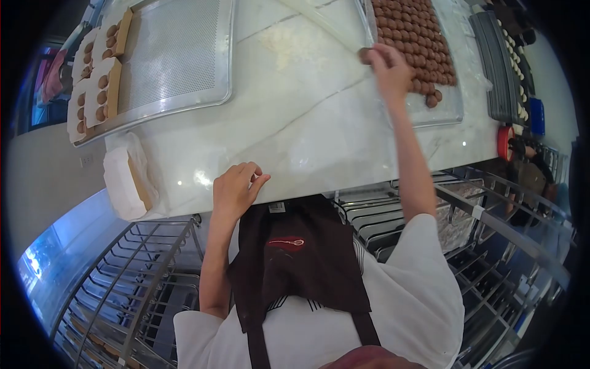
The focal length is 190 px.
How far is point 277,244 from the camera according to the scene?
0.352 metres

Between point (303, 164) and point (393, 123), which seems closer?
point (393, 123)

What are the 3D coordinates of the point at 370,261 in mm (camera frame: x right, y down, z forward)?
(121, 123, 272)

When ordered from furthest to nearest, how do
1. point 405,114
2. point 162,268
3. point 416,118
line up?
1. point 162,268
2. point 416,118
3. point 405,114

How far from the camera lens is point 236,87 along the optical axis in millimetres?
388

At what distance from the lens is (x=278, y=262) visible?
0.950 ft

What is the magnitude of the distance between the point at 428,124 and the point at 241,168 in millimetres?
550

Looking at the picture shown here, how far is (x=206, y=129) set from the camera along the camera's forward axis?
41.6 cm

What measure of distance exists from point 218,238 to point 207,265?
0.073 meters

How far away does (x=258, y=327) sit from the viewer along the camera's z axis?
18.7 cm

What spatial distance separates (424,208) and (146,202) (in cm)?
62.6

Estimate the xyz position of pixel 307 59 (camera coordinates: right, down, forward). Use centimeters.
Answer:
(2.7, -30.6, 38.9)

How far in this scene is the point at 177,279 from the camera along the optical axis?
1.480m

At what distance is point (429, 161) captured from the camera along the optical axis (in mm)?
533

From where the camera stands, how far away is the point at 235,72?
0.379 m

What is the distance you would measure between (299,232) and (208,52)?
0.451 metres

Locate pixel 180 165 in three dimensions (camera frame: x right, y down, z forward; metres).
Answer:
(-0.301, -0.051, 0.425)

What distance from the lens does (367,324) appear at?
169 mm

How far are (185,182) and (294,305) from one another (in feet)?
1.308

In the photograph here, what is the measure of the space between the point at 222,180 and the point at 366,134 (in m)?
0.376

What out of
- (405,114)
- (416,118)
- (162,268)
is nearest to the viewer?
(405,114)

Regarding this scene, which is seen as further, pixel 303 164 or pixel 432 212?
pixel 303 164
